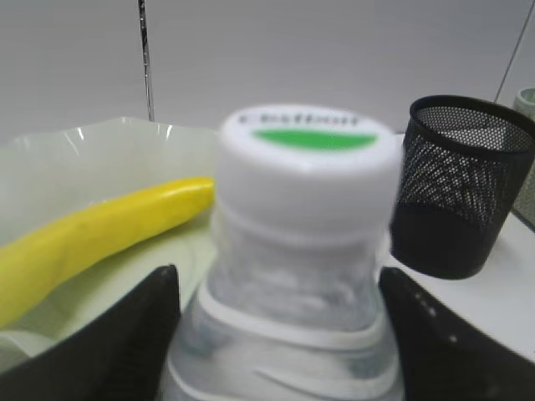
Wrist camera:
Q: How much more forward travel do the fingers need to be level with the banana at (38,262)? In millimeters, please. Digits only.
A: 82
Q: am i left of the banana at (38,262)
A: no
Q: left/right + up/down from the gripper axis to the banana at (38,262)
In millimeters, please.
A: left by 119, down by 36
